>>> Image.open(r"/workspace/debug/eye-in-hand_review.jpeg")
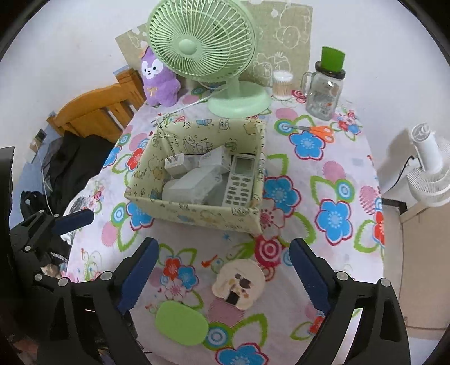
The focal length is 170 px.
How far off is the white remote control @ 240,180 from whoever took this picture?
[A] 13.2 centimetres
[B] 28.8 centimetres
B
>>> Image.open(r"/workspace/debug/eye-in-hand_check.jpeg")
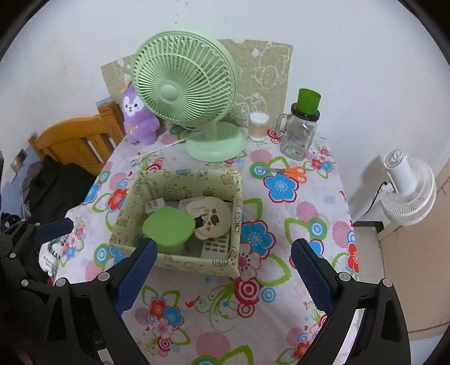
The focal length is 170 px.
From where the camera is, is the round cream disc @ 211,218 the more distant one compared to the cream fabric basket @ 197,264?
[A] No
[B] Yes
B
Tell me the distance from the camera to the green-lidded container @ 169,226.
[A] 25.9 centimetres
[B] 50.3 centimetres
A
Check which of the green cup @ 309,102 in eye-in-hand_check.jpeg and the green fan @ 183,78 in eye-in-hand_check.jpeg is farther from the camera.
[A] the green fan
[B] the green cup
B
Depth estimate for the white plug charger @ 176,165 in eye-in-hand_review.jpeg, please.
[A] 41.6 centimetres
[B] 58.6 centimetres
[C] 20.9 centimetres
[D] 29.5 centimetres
D
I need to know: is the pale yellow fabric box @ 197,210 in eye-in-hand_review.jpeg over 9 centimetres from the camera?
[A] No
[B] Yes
B
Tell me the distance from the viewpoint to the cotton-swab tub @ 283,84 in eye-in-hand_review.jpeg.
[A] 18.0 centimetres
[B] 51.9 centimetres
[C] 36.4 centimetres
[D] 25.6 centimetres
C
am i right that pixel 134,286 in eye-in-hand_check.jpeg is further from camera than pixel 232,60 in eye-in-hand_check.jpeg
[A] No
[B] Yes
A
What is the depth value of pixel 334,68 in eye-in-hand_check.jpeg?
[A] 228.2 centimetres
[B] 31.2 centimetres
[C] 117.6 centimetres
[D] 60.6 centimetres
B
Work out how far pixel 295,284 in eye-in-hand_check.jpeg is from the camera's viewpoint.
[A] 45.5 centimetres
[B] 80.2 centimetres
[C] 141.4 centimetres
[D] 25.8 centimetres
D
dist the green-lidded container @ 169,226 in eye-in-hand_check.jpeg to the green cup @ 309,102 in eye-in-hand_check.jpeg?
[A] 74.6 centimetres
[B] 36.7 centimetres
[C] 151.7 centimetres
B
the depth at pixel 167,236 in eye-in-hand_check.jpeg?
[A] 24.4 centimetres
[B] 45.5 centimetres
A
